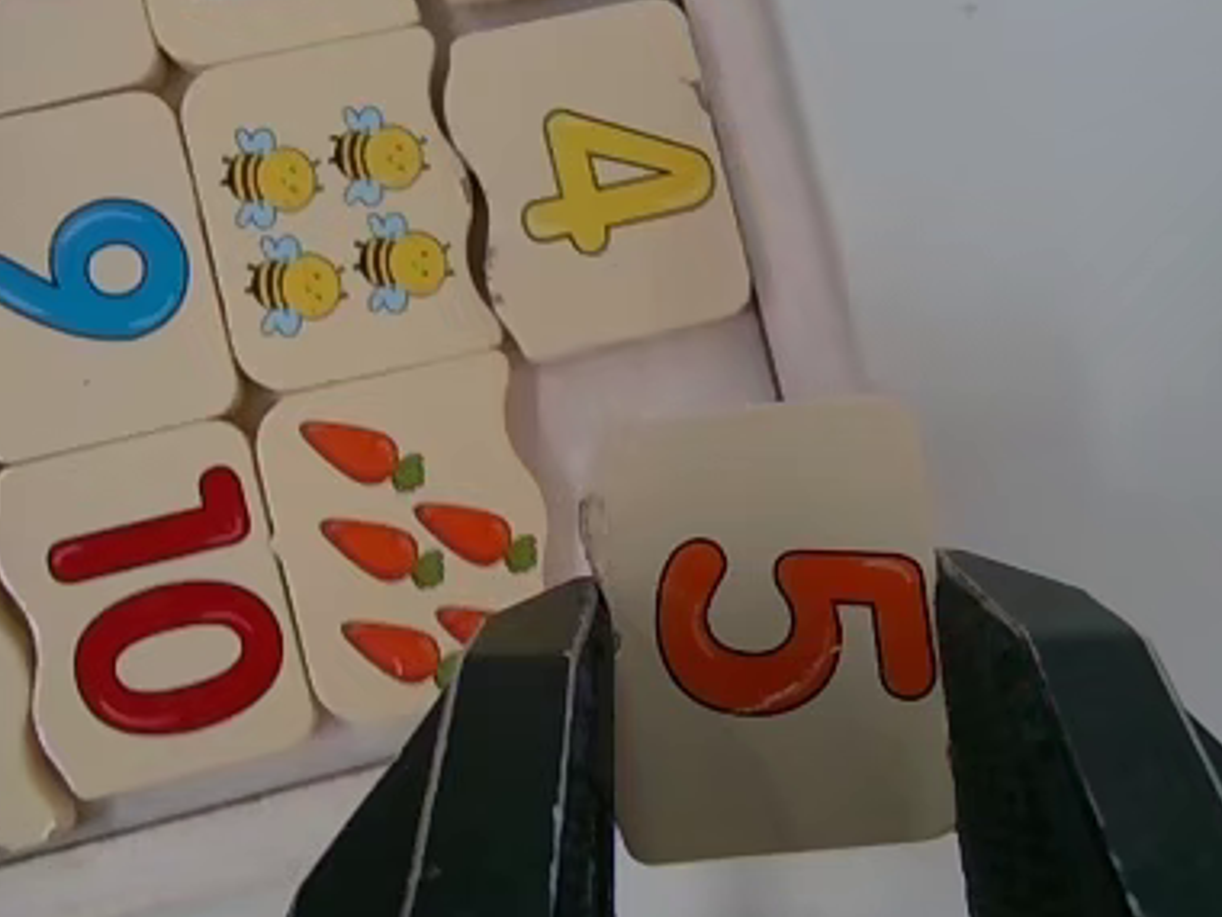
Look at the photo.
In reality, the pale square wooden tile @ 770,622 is 2.4 centimeters wide.
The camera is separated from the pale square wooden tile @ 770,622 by 9.5 centimeters.
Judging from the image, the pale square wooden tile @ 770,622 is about 3.5 centimeters long.
